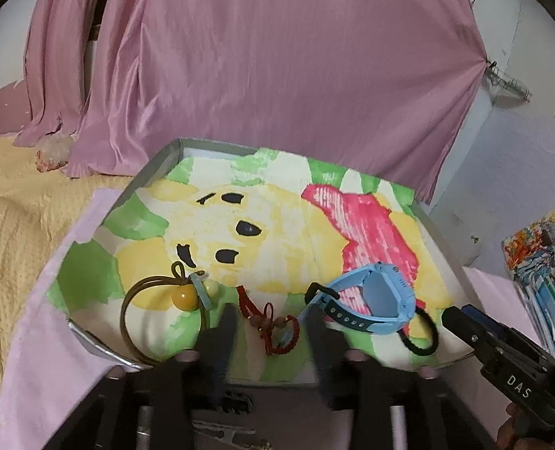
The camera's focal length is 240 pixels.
Is pixel column 432, row 103 or the small key at pixel column 236, row 439 the nearer one? -> small key at pixel column 236, row 439
is the yellow bead at pixel column 185, row 298 behind the tray at pixel column 165, row 160 depth-wise
Reply YES or NO. -> NO
Does the camera see pixel column 77, row 156 from a shorter distance than pixel column 381, row 136? Reply YES or NO. -> YES
What's the range from the camera to pixel column 127, row 164, in meters? -> 0.562
Estimate the distance between the camera and pixel column 400, row 240. (Unit: meters) -> 0.284
From where this photo was taken, how far away is pixel column 315, row 191, in meters? -> 0.291
How far away from the viewer does pixel column 324, row 264 sit, in meters? -> 0.212
dist the yellow bead at pixel column 185, row 298 to the tray at pixel column 165, row 160, in meters? -> 0.166
